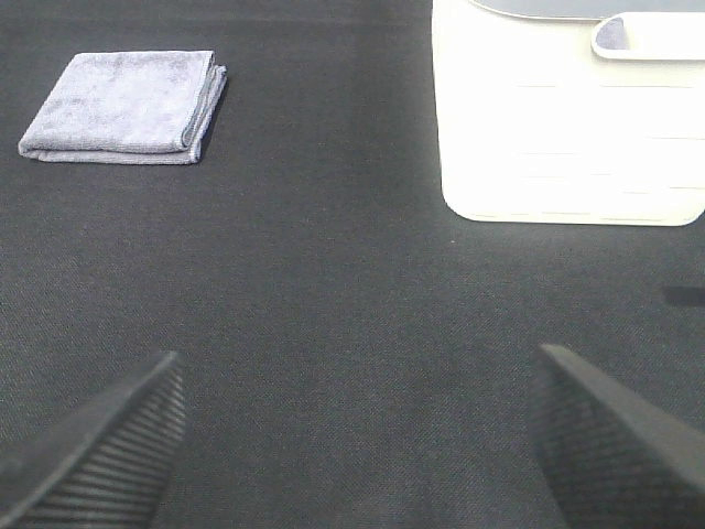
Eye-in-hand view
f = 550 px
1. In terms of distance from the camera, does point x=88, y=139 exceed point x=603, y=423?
Yes.
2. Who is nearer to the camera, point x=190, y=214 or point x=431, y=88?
point x=190, y=214
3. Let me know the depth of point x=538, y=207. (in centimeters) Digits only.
45.6
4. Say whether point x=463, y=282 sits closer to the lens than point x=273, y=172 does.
Yes.
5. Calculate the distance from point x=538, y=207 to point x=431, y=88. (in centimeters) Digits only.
20.6
